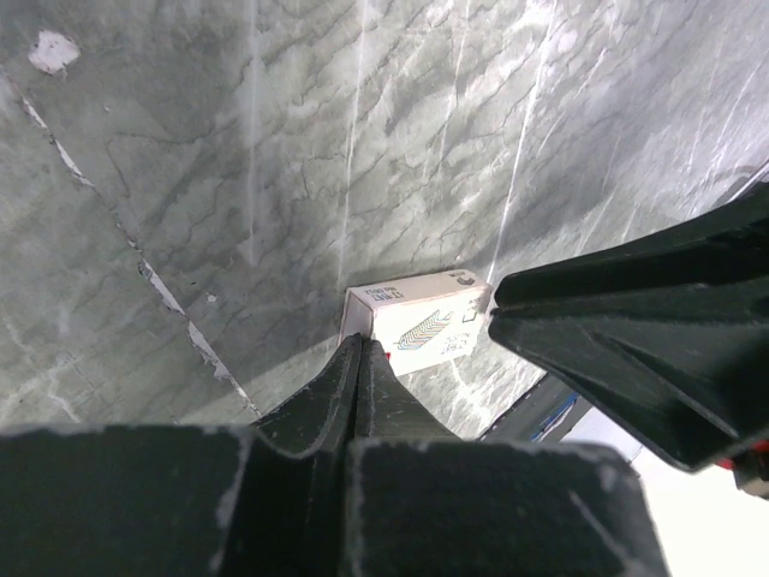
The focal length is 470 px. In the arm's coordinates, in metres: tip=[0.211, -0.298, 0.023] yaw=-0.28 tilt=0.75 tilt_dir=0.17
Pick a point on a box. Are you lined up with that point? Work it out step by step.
Box: at (425, 319)
Spot straight below the gripper: (343, 330)
Gap right in the image ≈ 0.023 m
Gap up in the image ≈ 0.003 m
Image right, in the arm's axes = (cos(yaw), sin(yaw)) = (cos(-0.28), sin(-0.28)) = (0.961, -0.276)
Image up, in the arm's axes = (-sin(yaw), cos(yaw)) = (0.276, 0.961)
Move = gap right × image right + gap up × image up = 0.023 × (0.961, -0.276) + 0.003 × (0.276, 0.961) = (0.023, -0.003) m
Target = tip + move = (0.211, -0.298) + (0.023, -0.003) = (0.234, -0.301) m
Distance to move = √(0.023² + (-0.003)²) = 0.023 m
Lined up (within 0.02 m)? 0.023 ≥ 0.02, so no
